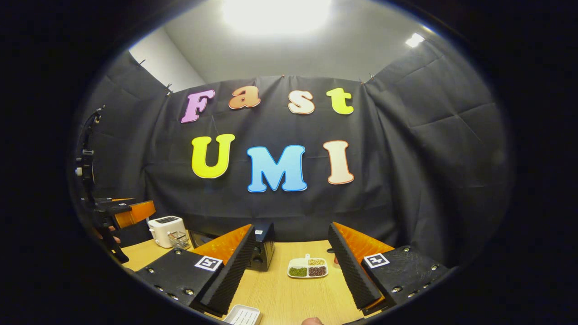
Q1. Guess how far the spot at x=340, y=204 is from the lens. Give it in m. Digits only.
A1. 0.772

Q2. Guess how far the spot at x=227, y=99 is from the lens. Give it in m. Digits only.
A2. 0.938

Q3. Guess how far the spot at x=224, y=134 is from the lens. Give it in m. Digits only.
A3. 0.870

